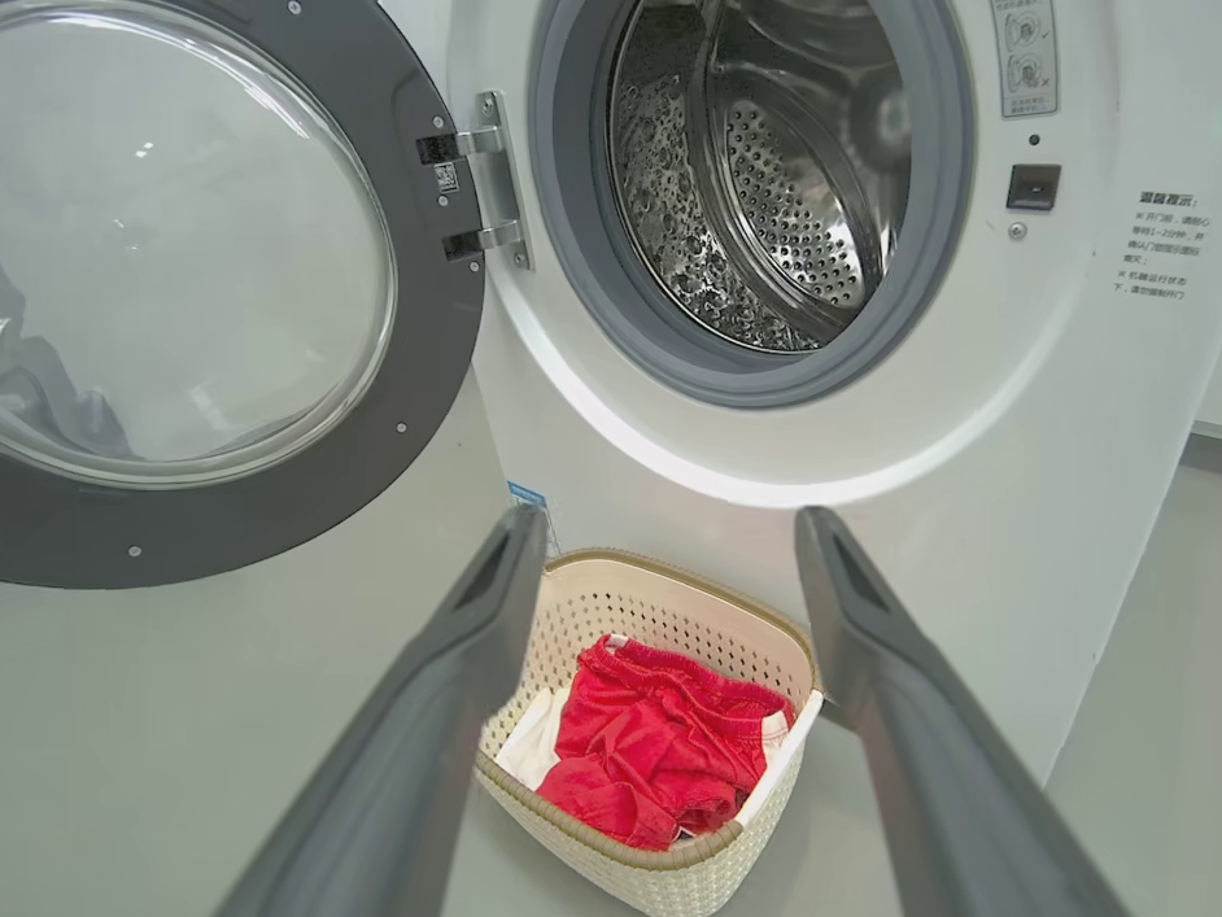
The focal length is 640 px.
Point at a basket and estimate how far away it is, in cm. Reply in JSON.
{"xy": [612, 592], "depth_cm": 62.2}
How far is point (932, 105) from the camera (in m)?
0.317
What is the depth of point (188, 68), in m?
0.352
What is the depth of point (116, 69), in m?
0.332
